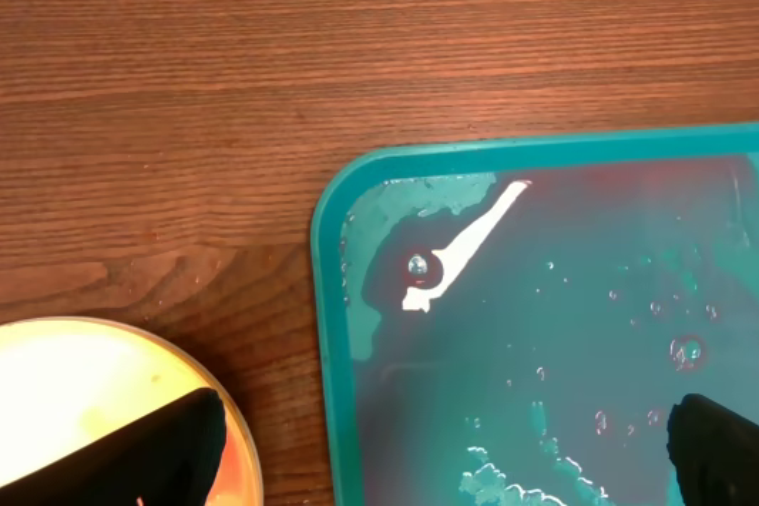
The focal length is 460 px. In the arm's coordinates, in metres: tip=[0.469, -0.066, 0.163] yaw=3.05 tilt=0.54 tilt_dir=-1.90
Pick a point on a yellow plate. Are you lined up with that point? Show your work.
Yellow plate: pixel (77, 392)
Where the gripper would land: (404, 330)
Offset right in the picture ≈ -0.160 m
Offset up in the picture ≈ -0.030 m
Picture right, in the arm's axes = (cos(yaw), sin(yaw)) = (cos(3.05), sin(3.05)) = (-0.996, 0.091)
Picture up, in the arm's axes = (-sin(yaw), cos(yaw)) = (-0.091, -0.996)
Move = offset right × picture right + offset up × picture up = -0.160 × (-0.996, 0.091) + (-0.030) × (-0.091, -0.996) = (0.162, 0.015) m
Target = tip + move = (0.469, -0.066) + (0.162, 0.015) = (0.631, -0.051) m
Distance to move = √(0.162² + 0.015²) = 0.163 m
Lined up (within 0.02 m)? 0.163 ≥ 0.02, so no
